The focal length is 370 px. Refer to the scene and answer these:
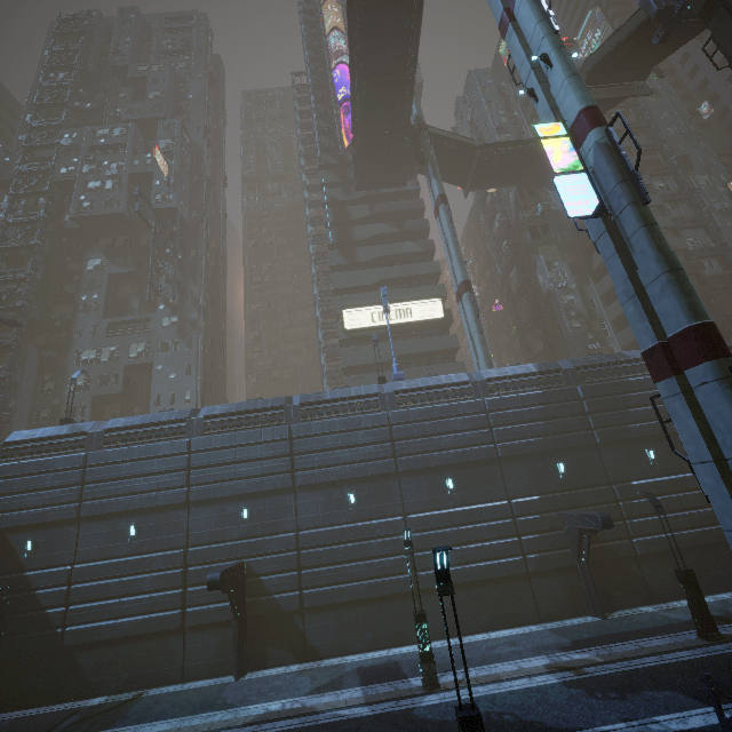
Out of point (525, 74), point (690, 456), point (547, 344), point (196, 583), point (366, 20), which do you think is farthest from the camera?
point (547, 344)

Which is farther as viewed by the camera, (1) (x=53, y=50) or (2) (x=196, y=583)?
(1) (x=53, y=50)

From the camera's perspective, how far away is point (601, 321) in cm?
3891

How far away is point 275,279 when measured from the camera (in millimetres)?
71812

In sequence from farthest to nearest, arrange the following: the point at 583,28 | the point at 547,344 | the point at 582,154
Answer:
the point at 583,28, the point at 547,344, the point at 582,154

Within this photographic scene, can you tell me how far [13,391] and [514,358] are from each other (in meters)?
56.1

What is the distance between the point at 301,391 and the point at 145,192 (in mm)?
35789

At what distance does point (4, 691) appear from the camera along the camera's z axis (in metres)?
17.7

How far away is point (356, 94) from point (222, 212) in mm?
30417

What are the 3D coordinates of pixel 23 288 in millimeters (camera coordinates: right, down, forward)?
(-37935, -8550, 40531)

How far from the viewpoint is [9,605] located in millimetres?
18812

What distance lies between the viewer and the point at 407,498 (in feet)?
68.4

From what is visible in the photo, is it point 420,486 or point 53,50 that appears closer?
point 420,486

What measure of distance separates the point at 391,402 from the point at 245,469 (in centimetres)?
957

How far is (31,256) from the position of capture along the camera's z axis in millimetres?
41969

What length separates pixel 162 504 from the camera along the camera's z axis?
67.4ft

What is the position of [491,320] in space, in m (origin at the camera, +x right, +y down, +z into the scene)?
(18.73, -6.76, 54.75)

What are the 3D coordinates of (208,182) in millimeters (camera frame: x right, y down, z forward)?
(-21740, -25376, 50594)

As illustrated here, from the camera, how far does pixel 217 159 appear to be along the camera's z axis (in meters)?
57.6

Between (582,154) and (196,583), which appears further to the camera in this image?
(196,583)

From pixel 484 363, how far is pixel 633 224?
50.2 ft

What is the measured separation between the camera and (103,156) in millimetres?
45531

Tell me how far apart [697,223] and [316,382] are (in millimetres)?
54962
